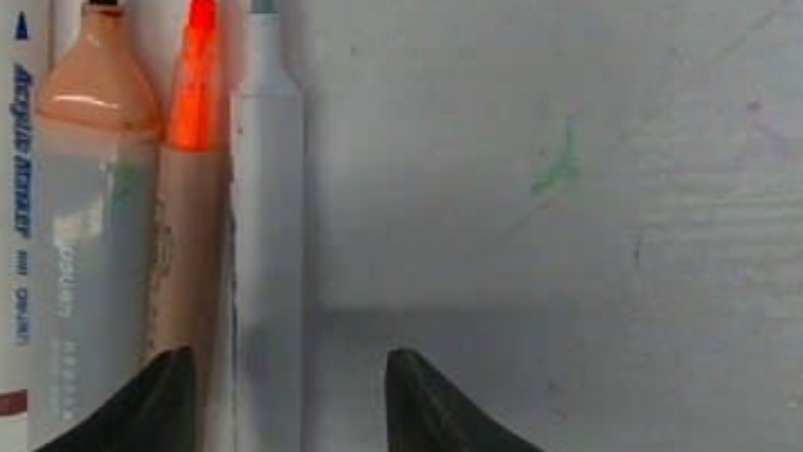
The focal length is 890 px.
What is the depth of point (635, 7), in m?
0.135
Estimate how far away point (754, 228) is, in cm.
13.9
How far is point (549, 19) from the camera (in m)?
0.139
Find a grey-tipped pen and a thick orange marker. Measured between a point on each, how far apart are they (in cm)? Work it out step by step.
Grey-tipped pen: at (268, 275), depth ~ 16.1 cm
Thick orange marker: at (95, 210), depth ~ 15.8 cm
Gap across the image ~ 3.3 cm
Depth gap = 16.1 - 15.8 = 0.3 cm
Distance = sqrt(gap across the image**2 + depth gap**2) = sqrt(3.3**2 + 0.3**2) = 3.3 cm
